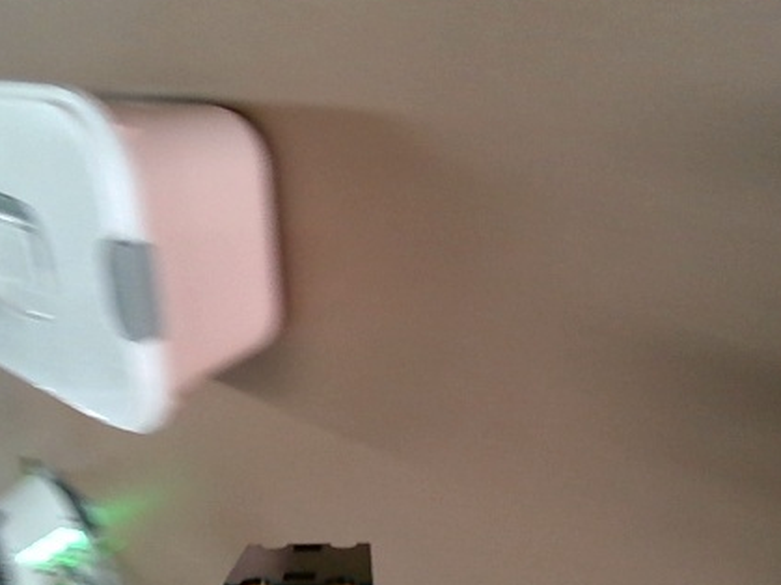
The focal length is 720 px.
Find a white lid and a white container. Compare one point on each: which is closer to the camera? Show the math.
White lid: pixel (45, 254), depth ≈ 52.2 cm
White container: pixel (103, 230), depth ≈ 45.2 cm
Depths: 45.2 < 52.2
Answer: white container
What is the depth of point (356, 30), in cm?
46.6
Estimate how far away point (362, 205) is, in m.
0.52
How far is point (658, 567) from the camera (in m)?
0.46
